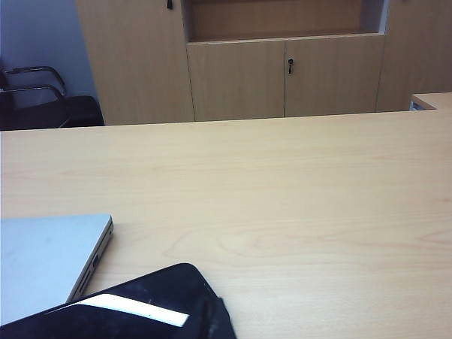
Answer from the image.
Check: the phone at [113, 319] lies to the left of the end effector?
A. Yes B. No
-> A. Yes
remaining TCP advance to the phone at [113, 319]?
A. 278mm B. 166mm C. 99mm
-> C. 99mm
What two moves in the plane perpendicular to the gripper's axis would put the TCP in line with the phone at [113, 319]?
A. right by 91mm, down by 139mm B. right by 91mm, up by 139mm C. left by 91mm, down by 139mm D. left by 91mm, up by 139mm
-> C. left by 91mm, down by 139mm
